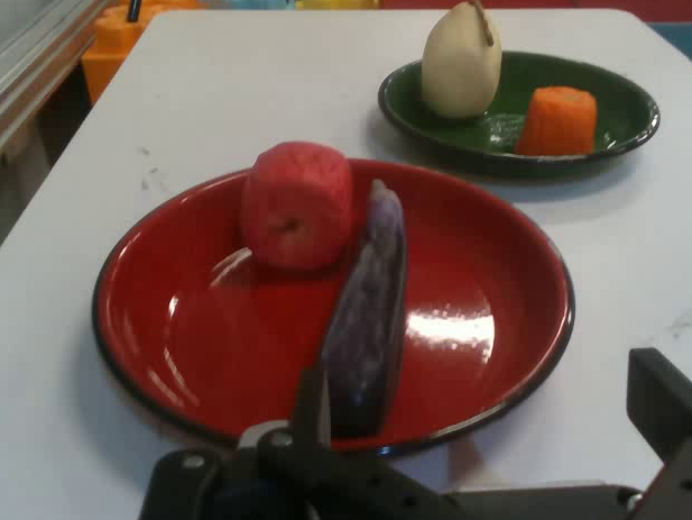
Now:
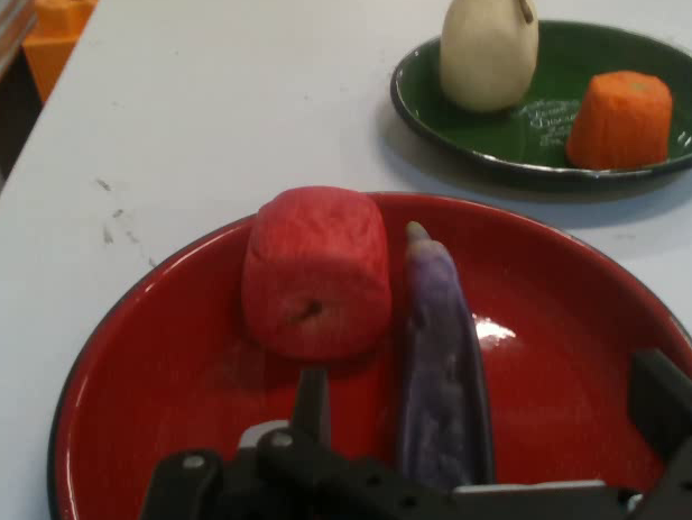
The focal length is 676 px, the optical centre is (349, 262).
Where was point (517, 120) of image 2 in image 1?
[481, 126]
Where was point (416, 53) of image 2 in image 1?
[403, 70]
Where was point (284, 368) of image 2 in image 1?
[268, 274]
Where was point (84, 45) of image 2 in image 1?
[136, 53]
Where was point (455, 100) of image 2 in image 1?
[432, 107]
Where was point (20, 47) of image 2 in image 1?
[79, 60]
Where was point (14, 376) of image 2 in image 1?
[67, 267]
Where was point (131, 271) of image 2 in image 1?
hidden
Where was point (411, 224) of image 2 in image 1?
[375, 180]
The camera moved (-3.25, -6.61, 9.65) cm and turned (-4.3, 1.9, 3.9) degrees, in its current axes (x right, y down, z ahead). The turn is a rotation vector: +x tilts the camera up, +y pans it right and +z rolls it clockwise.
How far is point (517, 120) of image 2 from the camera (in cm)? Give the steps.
Match in image 1: (481, 126)
Lens distortion: small
Without the rotation = (481, 126) rotated by (4.3, -1.9, -3.9) degrees = (449, 65)
Disparity in x = 449 - 517 = -68 px
Pixels from centre = 449 - 349 = 100 px
Depth = (focal length * move right - pixels from centre * move ahead) / disparity = (676 * (-3.25) - 100 * 9.65) / (-68) = (-2197 - 965) / (-68) = -3162 / (-68) = 46.5 cm
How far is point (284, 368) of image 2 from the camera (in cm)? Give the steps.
Match in image 1: (268, 274)
Lens distortion: small
Without the rotation = (268, 274) rotated by (4.3, -1.9, -3.9) degrees = (244, 229)
Disparity in y = 229 - 368 = -139 px
Pixels from centre = 229 - 262 = -33 px
Depth = (focal length * move down - pixels from centre * move ahead) / disparity = (676 * (-6.61) - (-33) * 9.65) / (-139) = (-4468.36 - (-318.45)) / (-139) = -4149.91 / (-139) = 29.9 cm
